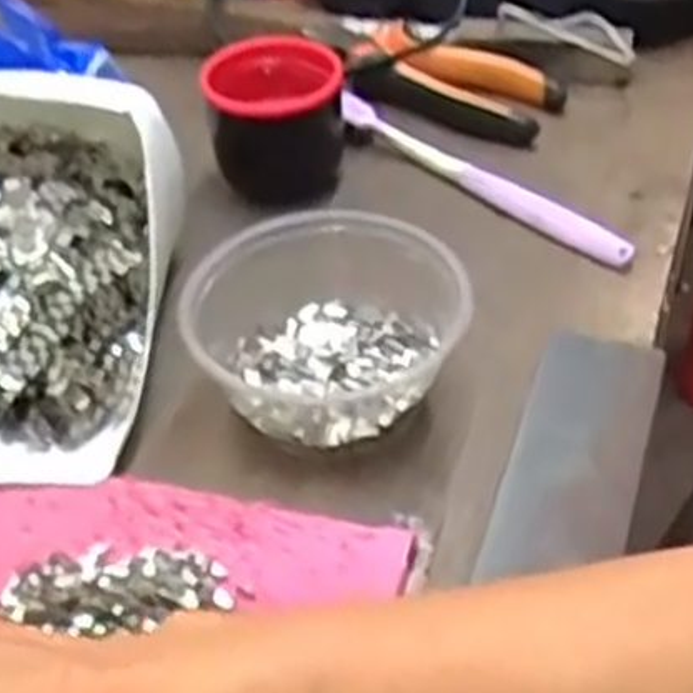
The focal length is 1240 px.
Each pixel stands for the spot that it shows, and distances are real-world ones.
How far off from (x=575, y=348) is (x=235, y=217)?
18.7 cm

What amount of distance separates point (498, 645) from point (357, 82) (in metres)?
0.396

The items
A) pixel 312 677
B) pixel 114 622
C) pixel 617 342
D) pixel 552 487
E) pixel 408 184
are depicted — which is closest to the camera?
pixel 312 677

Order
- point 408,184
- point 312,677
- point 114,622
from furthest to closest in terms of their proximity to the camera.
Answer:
1. point 408,184
2. point 114,622
3. point 312,677

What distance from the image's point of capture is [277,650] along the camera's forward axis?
0.319m

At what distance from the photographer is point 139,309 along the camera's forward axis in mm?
504

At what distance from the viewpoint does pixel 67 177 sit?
1.740 ft

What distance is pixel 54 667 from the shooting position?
0.316m

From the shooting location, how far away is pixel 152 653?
12.58 inches

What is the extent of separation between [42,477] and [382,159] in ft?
0.802

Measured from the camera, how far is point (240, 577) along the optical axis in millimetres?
429

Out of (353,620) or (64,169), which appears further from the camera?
(64,169)

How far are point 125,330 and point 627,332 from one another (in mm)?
205

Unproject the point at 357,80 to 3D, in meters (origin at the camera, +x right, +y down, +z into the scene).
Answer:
(0.005, -0.140, 0.649)

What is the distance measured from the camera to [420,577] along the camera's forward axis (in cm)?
44.1

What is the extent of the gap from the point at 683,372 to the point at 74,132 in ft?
3.310

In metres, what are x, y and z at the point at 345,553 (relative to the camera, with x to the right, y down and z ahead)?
(0.000, 0.071, 0.434)

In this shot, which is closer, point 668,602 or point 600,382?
point 668,602

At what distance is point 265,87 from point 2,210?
139 millimetres

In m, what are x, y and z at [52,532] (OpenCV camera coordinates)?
(-0.102, 0.064, 0.453)

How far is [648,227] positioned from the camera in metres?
0.575

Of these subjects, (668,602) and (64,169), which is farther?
(64,169)

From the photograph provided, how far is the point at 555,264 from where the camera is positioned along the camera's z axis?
0.558m
